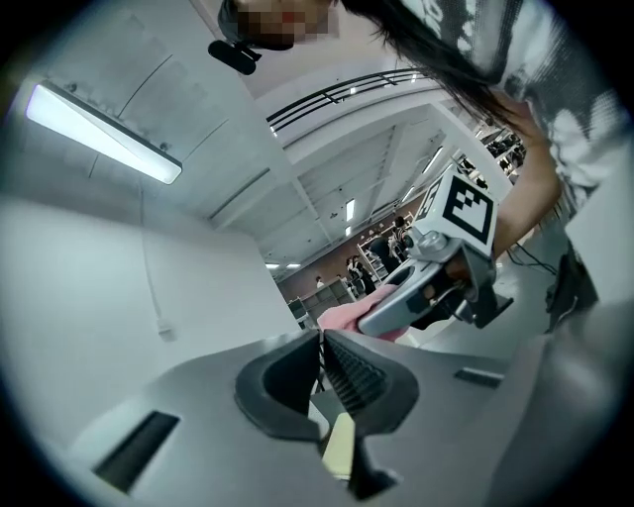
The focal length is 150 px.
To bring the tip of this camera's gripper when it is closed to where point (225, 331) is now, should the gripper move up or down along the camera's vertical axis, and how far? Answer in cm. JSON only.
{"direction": "down", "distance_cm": 66.2}

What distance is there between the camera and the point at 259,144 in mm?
1167

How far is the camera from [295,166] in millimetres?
1589

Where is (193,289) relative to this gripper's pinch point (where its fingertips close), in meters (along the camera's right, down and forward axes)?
(-1.128, 0.259, 0.995)

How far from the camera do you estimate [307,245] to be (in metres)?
4.894

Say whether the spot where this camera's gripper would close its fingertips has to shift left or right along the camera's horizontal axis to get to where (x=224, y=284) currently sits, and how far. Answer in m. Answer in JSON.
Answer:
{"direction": "left", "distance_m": 1.067}

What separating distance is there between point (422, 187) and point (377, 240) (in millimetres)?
3397

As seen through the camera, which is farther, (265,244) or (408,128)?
(265,244)

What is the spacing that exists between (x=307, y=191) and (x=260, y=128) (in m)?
1.618

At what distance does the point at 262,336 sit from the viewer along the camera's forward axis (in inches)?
62.61

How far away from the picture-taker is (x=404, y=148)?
262.2 centimetres

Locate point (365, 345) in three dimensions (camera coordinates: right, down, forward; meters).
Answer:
(0.028, 0.054, 0.080)

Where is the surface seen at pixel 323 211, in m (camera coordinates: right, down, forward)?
(0.135, -1.036, 3.438)

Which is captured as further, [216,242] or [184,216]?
[216,242]

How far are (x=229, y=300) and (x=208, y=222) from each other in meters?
1.153

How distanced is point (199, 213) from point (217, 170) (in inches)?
26.87

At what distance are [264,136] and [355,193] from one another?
2.761 metres

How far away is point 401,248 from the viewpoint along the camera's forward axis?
7.905ft

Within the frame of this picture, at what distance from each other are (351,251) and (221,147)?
426.4 cm

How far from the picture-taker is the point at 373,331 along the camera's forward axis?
14.4 cm

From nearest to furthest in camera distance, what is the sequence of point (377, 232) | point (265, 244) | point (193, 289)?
point (193, 289), point (265, 244), point (377, 232)

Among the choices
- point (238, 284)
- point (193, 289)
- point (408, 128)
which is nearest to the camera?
point (193, 289)

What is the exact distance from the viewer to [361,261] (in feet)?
15.702

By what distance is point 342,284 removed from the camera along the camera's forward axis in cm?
269.0

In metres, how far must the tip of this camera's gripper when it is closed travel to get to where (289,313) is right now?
2.656

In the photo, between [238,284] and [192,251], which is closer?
[192,251]

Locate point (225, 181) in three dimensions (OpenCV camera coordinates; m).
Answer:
(-1.084, -0.866, 1.489)
